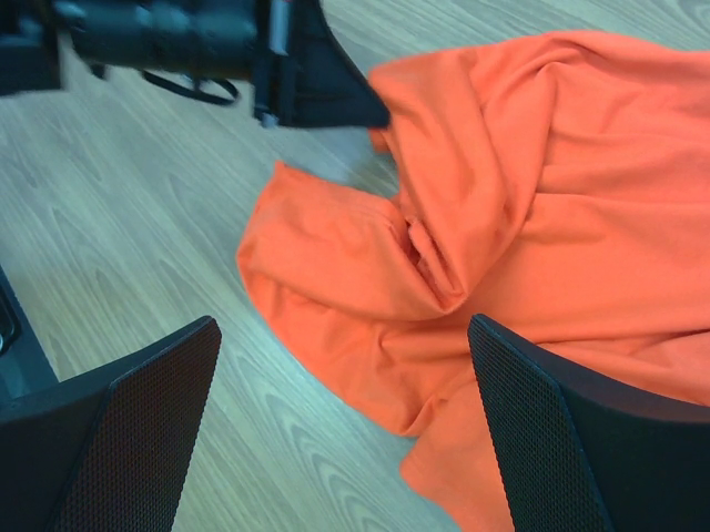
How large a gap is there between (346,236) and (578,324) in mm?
187

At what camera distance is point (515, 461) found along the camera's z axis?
0.356 feet

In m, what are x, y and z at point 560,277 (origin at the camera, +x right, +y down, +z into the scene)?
(0.148, 0.006, 0.319)

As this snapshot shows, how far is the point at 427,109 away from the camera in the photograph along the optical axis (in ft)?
1.099

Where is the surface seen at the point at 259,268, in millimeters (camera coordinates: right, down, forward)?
(-86, -1, 385)

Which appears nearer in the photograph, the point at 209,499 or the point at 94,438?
the point at 94,438

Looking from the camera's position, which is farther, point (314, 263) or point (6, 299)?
point (6, 299)

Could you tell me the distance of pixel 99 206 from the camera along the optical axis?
0.503m

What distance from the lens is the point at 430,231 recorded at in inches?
11.99

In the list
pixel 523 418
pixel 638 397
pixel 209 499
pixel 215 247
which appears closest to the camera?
pixel 638 397

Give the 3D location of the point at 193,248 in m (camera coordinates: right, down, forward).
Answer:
(-0.165, -0.021, 0.441)

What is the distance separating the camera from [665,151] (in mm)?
311

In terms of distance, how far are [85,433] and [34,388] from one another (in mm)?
518

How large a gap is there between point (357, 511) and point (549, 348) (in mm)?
190

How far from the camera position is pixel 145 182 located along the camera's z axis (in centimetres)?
48.4

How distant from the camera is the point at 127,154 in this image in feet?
1.653

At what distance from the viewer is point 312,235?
375mm

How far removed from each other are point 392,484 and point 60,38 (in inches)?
14.07

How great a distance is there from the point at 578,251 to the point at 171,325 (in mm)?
370

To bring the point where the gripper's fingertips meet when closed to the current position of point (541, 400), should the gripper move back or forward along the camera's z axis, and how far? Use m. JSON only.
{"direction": "back", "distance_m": 0.057}

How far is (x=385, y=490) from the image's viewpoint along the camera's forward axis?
1.086ft

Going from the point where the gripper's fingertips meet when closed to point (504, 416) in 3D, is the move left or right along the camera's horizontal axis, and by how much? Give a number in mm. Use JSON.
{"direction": "right", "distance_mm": 44}

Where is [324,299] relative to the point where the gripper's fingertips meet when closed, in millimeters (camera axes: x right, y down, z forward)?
(-22, 6, 217)

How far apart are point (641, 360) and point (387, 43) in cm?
34.0

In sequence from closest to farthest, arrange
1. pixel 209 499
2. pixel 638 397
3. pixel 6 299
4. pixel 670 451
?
1. pixel 670 451
2. pixel 638 397
3. pixel 209 499
4. pixel 6 299

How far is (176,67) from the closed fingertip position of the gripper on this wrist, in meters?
0.193

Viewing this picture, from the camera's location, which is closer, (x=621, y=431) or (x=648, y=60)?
(x=621, y=431)
